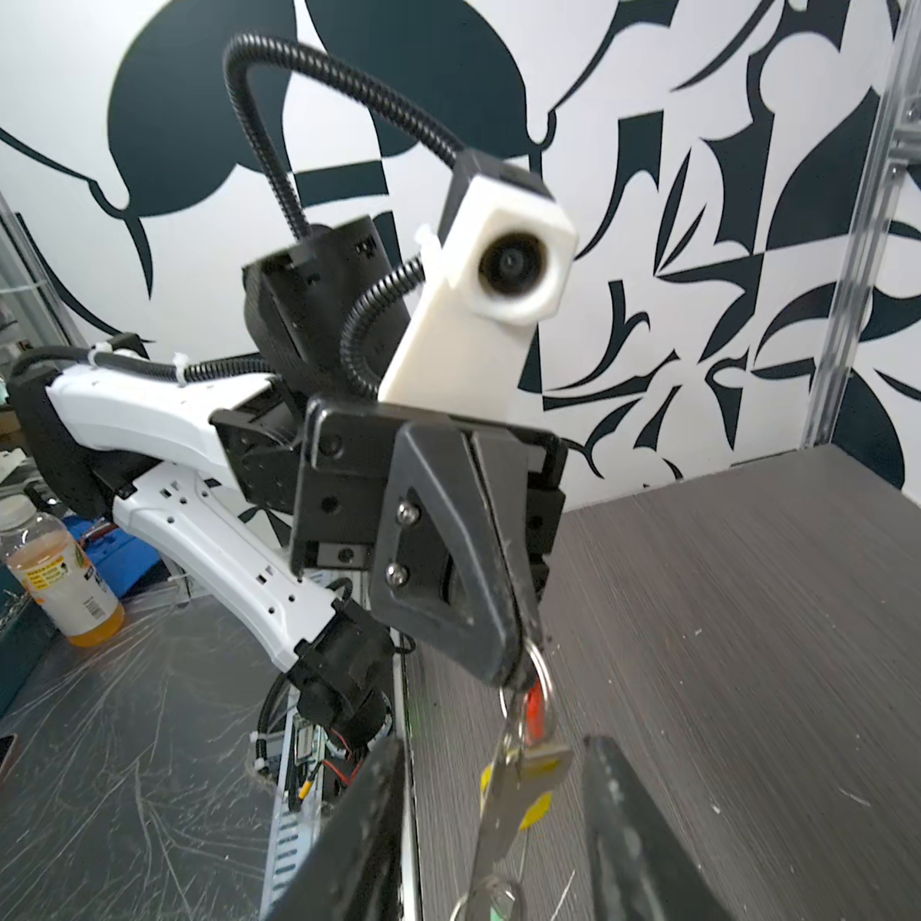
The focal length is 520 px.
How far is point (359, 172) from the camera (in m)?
0.57
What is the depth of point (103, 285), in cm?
57.0
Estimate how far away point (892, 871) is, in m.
0.40
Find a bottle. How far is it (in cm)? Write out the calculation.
Position in the image: (47, 561)
Edges: (0, 500), (107, 639)
Size in pixels = sqrt((107 - 0)**2 + (639 - 500)**2) = 175 px
True size ~ 20.1 cm
Distance from the camera = focal length * true size / size in pixels = 520 * 20.1 / 175 = 59.7 cm
